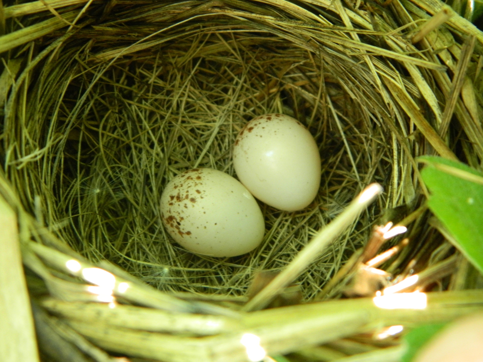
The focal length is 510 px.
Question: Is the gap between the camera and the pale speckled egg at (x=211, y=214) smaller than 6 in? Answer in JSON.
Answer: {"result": true}

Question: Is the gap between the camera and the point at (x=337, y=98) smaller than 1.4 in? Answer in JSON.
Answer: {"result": false}

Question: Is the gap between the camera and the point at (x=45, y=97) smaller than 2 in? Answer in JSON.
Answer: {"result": false}

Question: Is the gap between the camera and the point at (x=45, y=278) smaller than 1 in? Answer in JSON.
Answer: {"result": false}

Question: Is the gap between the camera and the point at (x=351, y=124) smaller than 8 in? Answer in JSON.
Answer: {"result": true}

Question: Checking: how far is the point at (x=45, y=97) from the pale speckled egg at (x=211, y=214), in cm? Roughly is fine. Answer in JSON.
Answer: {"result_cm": 3}

